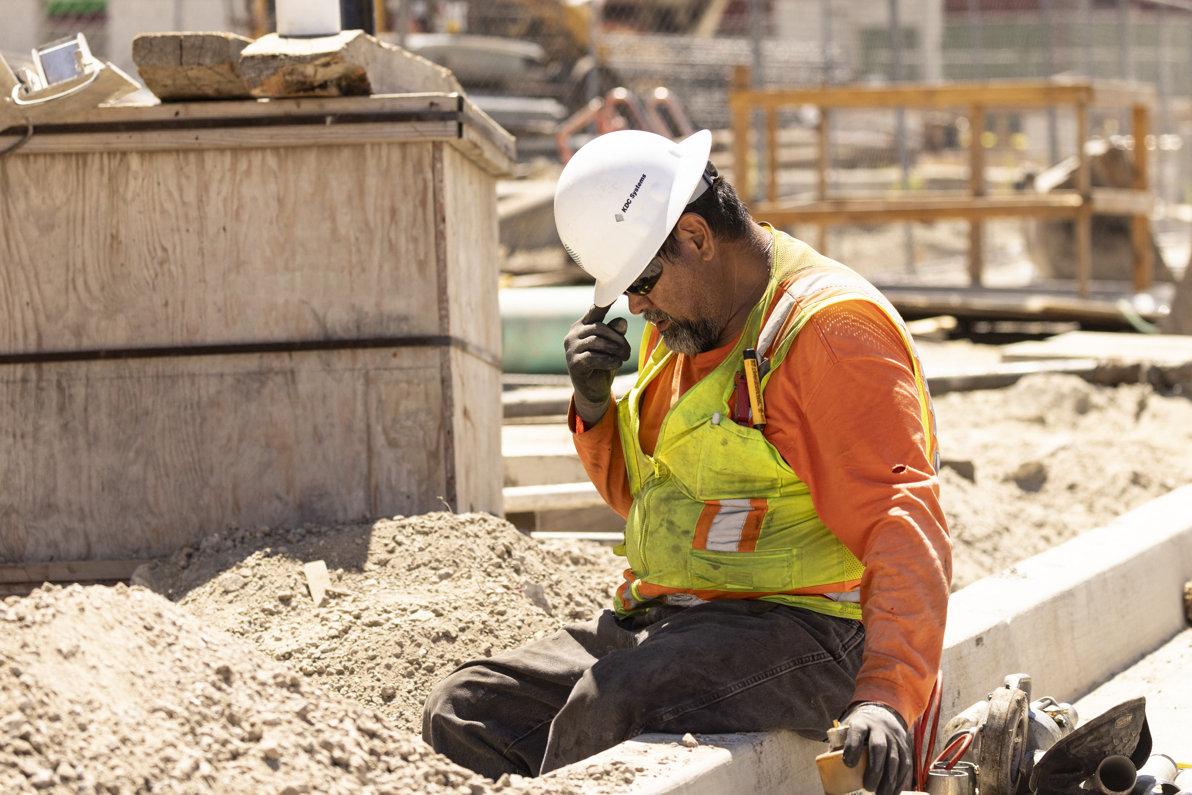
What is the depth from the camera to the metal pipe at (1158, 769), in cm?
594.9
